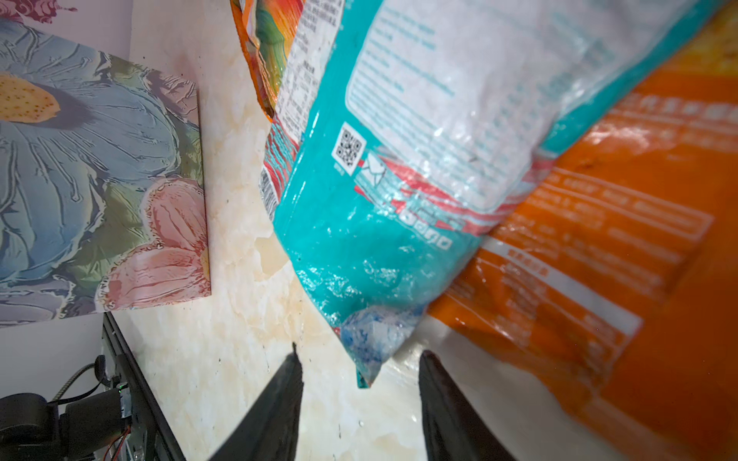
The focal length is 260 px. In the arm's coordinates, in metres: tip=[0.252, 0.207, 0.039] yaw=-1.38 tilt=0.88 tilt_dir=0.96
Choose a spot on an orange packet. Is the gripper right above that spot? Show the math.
Orange packet: at (599, 280)
Going straight down, the gripper lands at: (355, 366)
Offset right in the picture ≈ 0.069 m
Offset up in the picture ≈ 0.032 m
Picture right, in the arm's axes = (cos(yaw), sin(yaw)) = (cos(-1.38), sin(-1.38)) = (0.190, -0.982)
Picture up, in the arm's axes = (-sin(yaw), cos(yaw)) = (0.982, 0.190)
Move = offset right * picture right + offset up * picture up = 0.069 * (0.190, -0.982) + 0.032 * (0.982, 0.190) = (0.045, -0.062) m
Target = tip + move = (0.252, 0.207) + (0.045, -0.062) = (0.297, 0.145) m
Distance to move = sqrt(0.045^2 + (-0.062)^2) = 0.077 m
Lined up (within 0.02 m)? 0.077 >= 0.02, so no
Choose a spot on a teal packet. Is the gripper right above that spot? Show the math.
Teal packet: at (379, 239)
Going straight down, the gripper lands at: (355, 366)
Offset right in the picture ≈ 0.016 m
Offset up in the picture ≈ 0.043 m
Picture right, in the arm's axes = (cos(yaw), sin(yaw)) = (cos(-1.38), sin(-1.38)) = (0.190, -0.982)
Picture up, in the arm's axes = (-sin(yaw), cos(yaw)) = (0.982, 0.190)
Move = offset right * picture right + offset up * picture up = 0.016 * (0.190, -0.982) + 0.043 * (0.982, 0.190) = (0.045, -0.008) m
Target = tip + move = (0.252, 0.207) + (0.045, -0.008) = (0.297, 0.199) m
Distance to move = sqrt(0.045^2 + (-0.008)^2) = 0.046 m
Lined up (within 0.02 m)? 0.046 >= 0.02, so no
